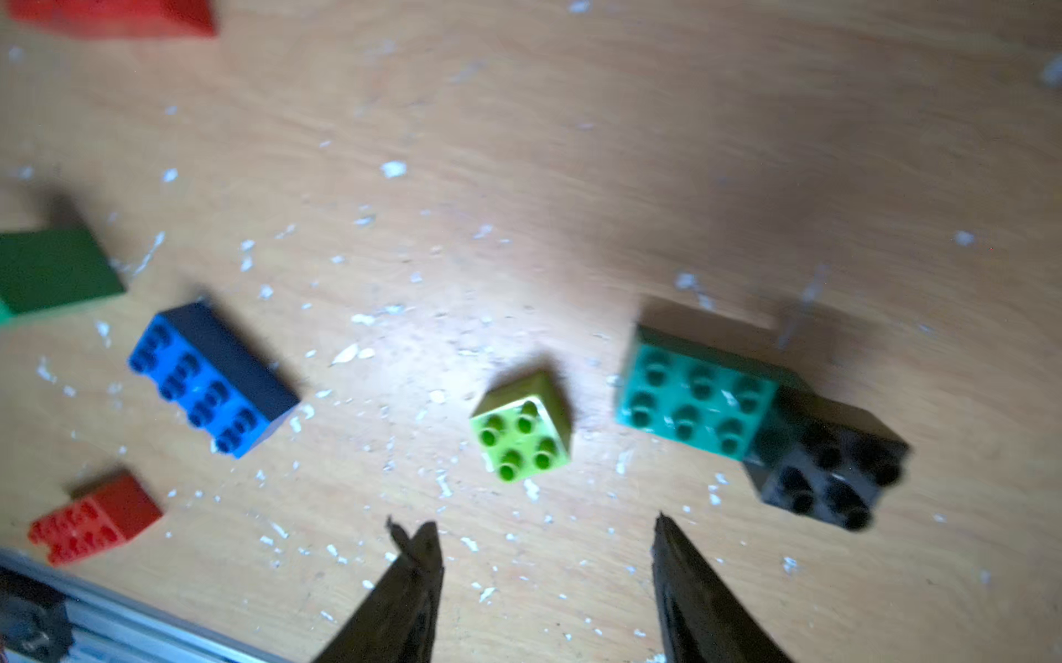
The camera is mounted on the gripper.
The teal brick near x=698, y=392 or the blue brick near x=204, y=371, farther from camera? blue brick
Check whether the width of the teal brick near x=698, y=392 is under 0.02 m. Nope.
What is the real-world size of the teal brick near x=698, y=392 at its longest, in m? 0.049
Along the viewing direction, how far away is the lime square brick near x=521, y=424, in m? 0.143
